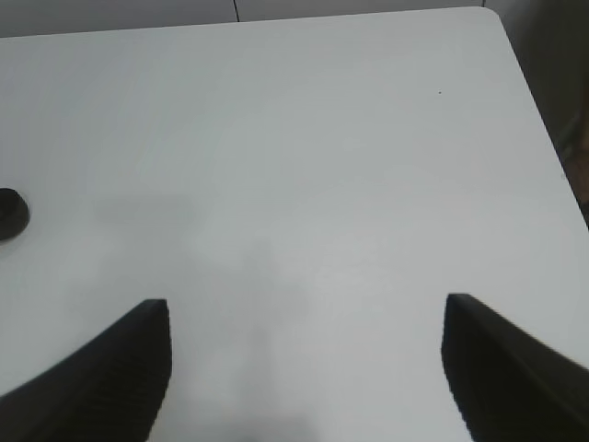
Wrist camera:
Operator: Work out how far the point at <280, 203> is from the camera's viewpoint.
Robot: Approximately 17.1 inches.
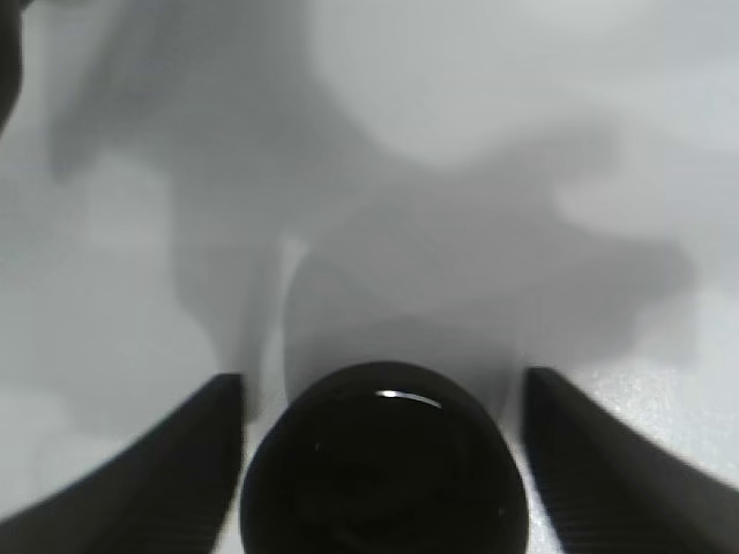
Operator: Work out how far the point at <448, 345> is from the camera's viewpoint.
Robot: Approximately 5.6 inches.
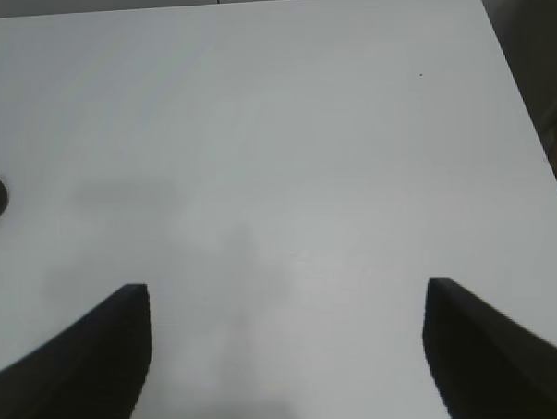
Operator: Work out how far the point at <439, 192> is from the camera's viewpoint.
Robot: Approximately 16.8 inches.
